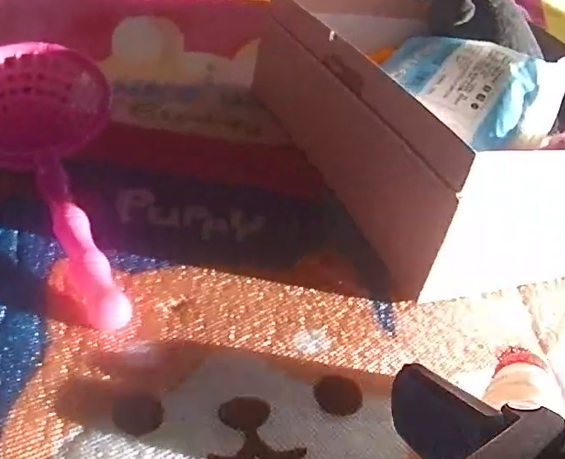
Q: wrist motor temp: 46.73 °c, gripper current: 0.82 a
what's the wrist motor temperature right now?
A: 46.73 °c
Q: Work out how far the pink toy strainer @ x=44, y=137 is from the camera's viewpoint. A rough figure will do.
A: Its depth is about 257 mm.
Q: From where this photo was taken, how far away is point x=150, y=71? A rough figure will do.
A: It's about 368 mm away.
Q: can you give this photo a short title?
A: sunny playtime on the puppy mat
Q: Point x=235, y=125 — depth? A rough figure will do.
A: That's 333 mm.
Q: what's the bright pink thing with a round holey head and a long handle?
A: looks like a toy strainer or racket
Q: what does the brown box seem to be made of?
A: cardboard
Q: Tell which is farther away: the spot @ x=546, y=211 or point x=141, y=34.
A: Probably point x=141, y=34.
